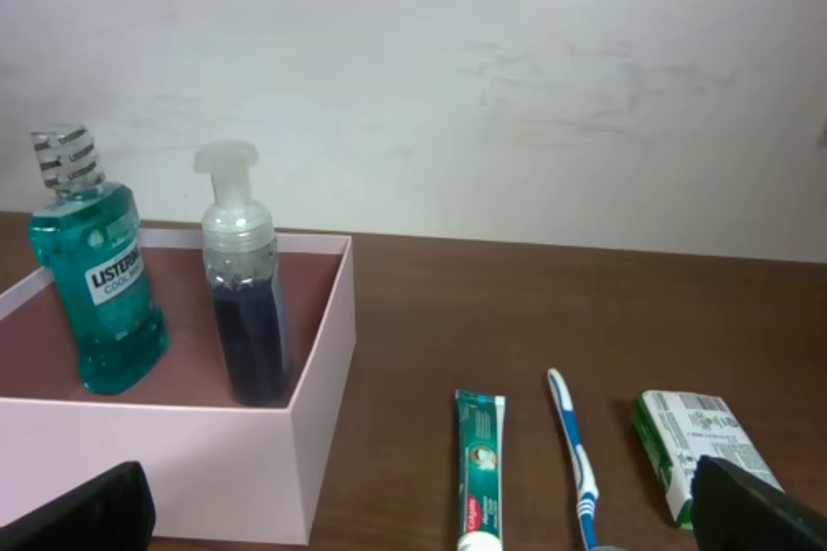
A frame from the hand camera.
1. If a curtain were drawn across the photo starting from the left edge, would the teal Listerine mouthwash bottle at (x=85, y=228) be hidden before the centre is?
Yes
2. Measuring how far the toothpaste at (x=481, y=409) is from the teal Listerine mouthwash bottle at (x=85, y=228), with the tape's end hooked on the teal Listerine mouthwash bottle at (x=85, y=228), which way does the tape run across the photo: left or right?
Right
